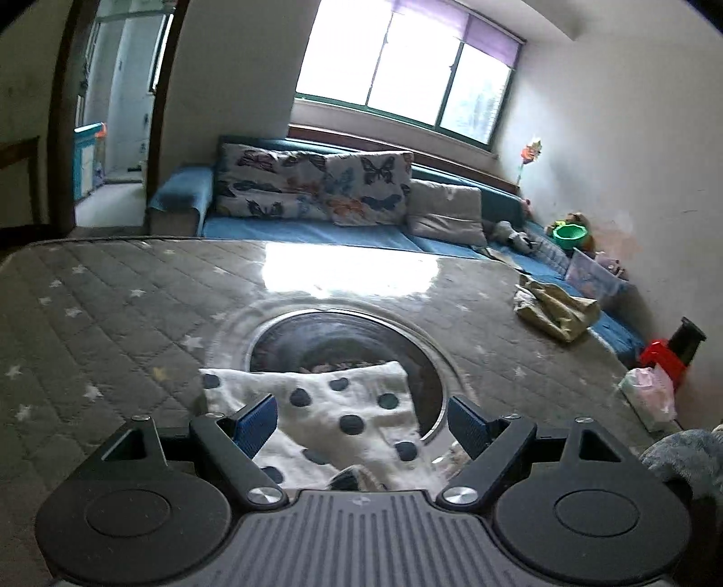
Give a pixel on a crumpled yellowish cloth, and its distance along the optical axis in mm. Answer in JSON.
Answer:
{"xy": [556, 307], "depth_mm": 625}

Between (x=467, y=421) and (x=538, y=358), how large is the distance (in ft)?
1.529

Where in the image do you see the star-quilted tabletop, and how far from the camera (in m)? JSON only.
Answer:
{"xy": [114, 307], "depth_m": 0.352}

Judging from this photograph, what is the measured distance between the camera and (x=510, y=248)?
2.266 m

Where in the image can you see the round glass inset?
(343,333)

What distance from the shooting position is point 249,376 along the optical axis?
30.5cm

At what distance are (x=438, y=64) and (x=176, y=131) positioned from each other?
7.361 ft

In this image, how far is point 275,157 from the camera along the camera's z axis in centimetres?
163.0

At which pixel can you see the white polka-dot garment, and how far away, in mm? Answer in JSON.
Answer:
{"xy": [324, 407], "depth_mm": 300}

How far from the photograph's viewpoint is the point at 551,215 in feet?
7.646

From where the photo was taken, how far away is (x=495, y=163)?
2.887 m

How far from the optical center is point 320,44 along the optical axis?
2.015 meters

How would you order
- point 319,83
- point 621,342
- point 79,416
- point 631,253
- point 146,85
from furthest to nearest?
point 146,85 > point 319,83 > point 631,253 > point 621,342 > point 79,416

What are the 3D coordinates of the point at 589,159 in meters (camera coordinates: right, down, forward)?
(1.682, -1.182, 1.869)

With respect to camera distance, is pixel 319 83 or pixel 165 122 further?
pixel 319 83

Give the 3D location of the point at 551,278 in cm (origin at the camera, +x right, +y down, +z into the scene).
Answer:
(121.0, -25.6, 190.8)

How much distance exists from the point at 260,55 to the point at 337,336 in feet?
6.319

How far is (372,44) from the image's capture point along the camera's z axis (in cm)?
209.6

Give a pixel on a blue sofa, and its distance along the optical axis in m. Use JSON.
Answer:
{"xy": [317, 226], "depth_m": 1.652}

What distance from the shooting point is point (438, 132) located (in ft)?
8.597

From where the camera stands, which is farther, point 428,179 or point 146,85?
point 146,85
